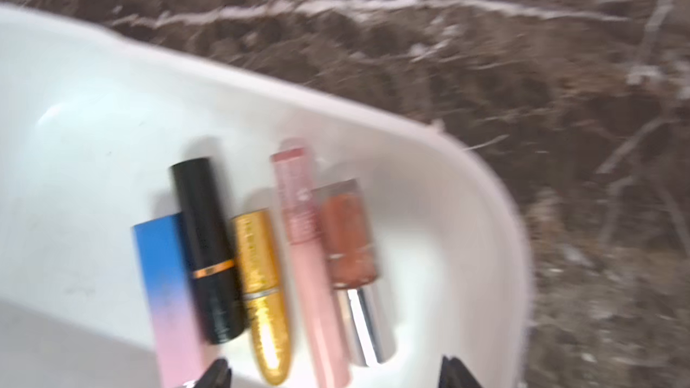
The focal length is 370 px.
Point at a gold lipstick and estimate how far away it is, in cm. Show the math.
Position in the image: (253, 229)
Opposite edges: (244, 301), (283, 295)
Size in pixels = √((283 − 244)² + (301 − 295)²) = 39 px
Real size ≈ 1.8 cm
Depth = focal length × real size / size in pixels = 370 × 1.8 / 39 = 17.1 cm
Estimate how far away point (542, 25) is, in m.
0.19
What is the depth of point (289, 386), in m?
0.18
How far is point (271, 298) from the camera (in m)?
0.17
